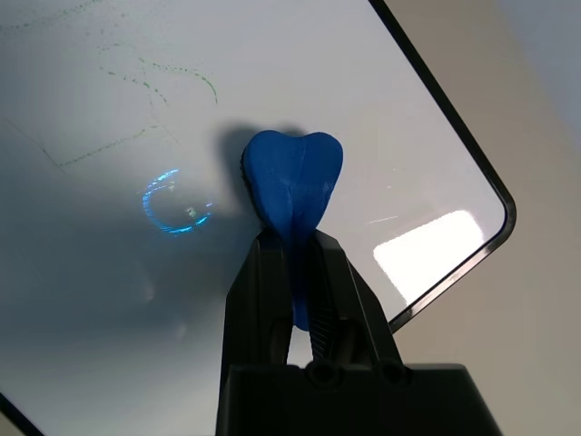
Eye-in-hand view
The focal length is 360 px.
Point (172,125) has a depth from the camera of 0.153 m.
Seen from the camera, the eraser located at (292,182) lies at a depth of 0.131 m.
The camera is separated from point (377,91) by 0.176 m.
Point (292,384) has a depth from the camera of 0.064 m.
